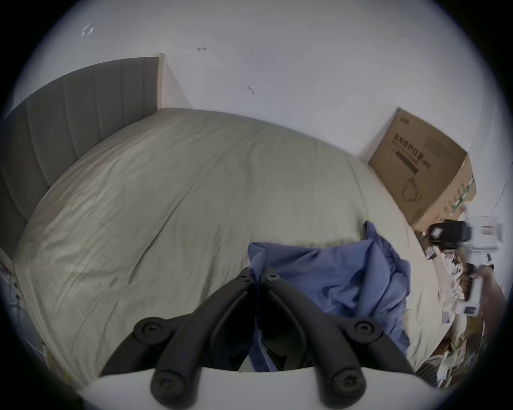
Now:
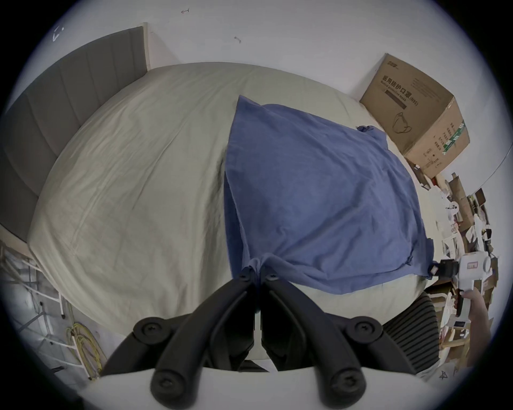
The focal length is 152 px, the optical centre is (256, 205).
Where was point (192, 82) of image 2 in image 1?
[193, 141]
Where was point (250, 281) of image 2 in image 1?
on the gripper
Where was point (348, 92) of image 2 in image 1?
[357, 153]
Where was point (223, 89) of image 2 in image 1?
[225, 158]
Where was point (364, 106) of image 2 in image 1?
[373, 169]
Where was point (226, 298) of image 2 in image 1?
on the gripper
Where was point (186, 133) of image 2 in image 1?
[169, 230]
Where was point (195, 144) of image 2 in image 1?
[178, 252]
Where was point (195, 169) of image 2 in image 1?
[174, 292]
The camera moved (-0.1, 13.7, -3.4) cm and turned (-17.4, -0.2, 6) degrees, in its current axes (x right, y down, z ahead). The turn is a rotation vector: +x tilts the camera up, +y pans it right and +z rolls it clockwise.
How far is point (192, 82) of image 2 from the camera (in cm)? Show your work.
Same point in image 1: (193, 141)
Lens distortion: too large to triangulate
Estimated depth ≈ 41.1 cm
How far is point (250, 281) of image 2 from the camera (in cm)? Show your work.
Same point in image 1: it moves with the camera, so can't triangulate
Estimated depth ≈ 8.2 cm
